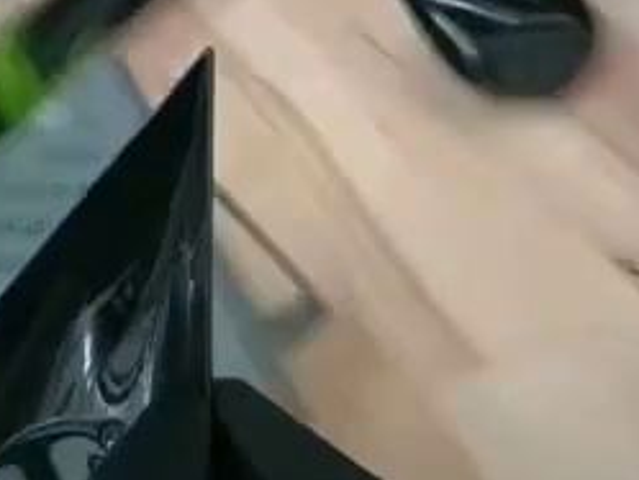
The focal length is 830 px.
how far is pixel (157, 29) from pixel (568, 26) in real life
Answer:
Approximately 0.239 meters.
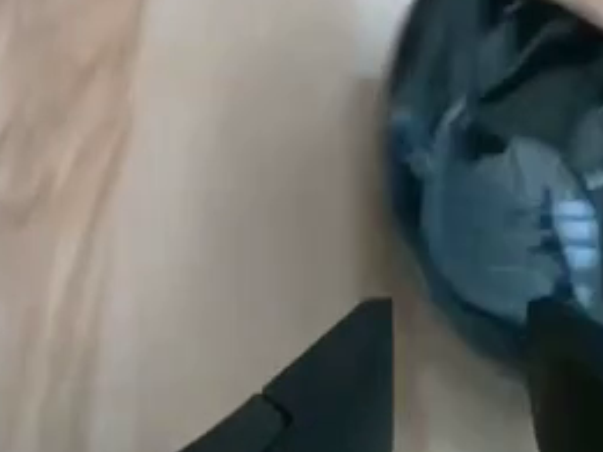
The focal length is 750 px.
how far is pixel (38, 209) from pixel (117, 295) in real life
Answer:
Approximately 0.018 meters.
